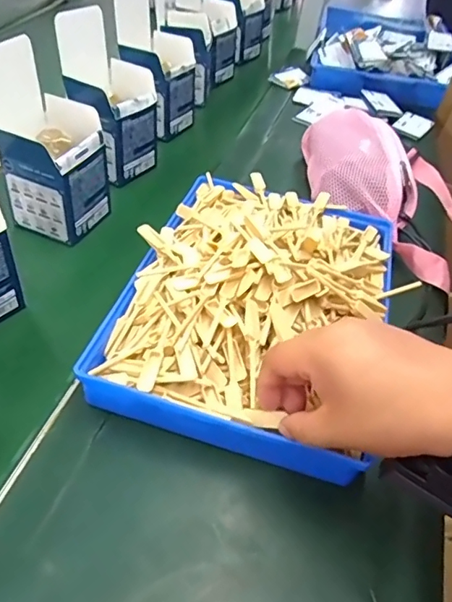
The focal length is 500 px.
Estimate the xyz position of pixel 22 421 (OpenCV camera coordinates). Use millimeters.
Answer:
(-190, 112, 464)

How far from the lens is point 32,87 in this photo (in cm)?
53.1

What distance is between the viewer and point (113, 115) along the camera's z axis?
599mm

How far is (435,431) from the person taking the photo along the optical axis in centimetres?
28.0

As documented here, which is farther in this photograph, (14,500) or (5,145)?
(5,145)

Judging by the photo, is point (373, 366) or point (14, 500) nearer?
point (373, 366)

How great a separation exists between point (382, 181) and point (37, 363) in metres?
0.43

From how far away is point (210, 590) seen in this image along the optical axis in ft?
1.06

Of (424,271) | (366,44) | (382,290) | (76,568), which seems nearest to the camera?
(76,568)

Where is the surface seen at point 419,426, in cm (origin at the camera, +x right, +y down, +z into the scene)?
(10.9, 7.0, 28.3)

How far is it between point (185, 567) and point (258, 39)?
1.02 m

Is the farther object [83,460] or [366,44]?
[366,44]

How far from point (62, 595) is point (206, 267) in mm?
260

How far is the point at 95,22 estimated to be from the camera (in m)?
0.63

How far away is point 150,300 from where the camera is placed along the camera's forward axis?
0.44 m

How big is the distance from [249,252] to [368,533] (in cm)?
23.9

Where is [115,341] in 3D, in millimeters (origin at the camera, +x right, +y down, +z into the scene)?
(-93, 34, 423)

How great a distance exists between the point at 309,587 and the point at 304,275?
23.6cm

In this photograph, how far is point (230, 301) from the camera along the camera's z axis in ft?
1.37

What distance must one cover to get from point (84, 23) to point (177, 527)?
0.60 metres

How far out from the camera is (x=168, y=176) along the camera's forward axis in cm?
77.5

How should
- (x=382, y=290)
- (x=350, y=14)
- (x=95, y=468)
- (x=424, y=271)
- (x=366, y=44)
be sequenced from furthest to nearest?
(x=350, y=14), (x=366, y=44), (x=424, y=271), (x=382, y=290), (x=95, y=468)

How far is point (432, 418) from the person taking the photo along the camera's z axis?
0.918 ft
